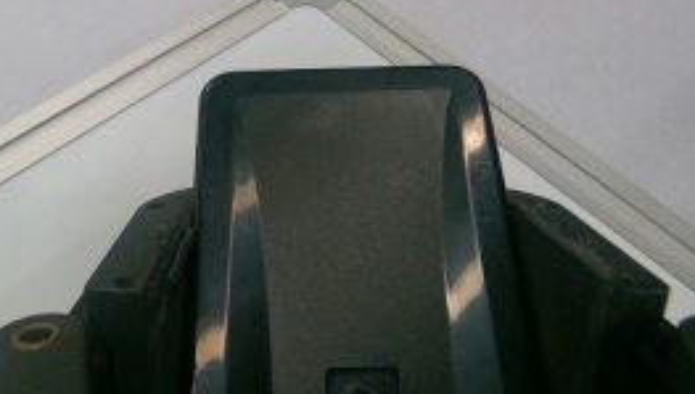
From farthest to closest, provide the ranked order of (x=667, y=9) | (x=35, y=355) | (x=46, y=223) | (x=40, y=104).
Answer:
(x=667, y=9), (x=40, y=104), (x=46, y=223), (x=35, y=355)

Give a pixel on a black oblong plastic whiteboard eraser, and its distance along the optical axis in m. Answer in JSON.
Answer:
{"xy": [347, 305], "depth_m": 0.078}

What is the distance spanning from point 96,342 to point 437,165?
0.178 ft

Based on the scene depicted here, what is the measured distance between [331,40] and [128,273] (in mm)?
159

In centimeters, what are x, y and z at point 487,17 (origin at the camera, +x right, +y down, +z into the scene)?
(5.4, -7.1, 23.8)

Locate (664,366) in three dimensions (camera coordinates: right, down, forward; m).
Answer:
(0.034, 0.018, 0.065)

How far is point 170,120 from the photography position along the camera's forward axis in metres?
0.18

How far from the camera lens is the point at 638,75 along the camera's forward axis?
229 mm

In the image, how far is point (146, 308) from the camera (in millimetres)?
63

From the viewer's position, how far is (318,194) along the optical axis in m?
0.09

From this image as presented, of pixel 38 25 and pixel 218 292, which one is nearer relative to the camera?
pixel 218 292

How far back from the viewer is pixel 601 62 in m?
0.23

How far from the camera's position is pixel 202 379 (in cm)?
7.1

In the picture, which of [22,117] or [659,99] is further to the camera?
[659,99]

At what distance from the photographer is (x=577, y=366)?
71 millimetres

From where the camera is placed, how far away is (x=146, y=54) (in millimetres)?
193

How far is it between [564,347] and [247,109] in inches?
2.22

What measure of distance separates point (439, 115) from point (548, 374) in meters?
0.04
